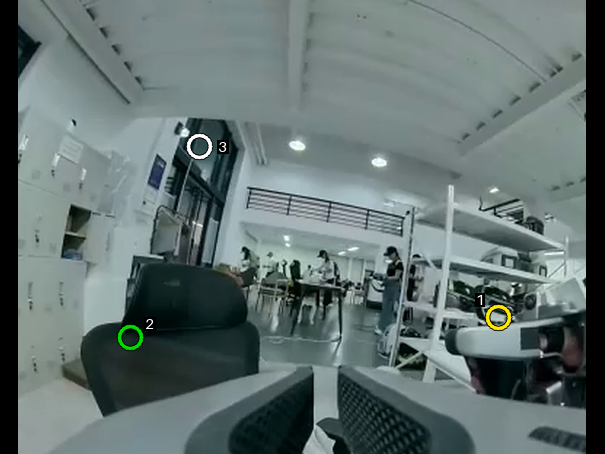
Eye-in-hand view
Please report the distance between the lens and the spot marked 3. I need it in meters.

Approximately 4.65 m.

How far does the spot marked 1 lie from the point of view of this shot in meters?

Approximately 1.37 m.

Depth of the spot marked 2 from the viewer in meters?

Approximately 0.43 m.

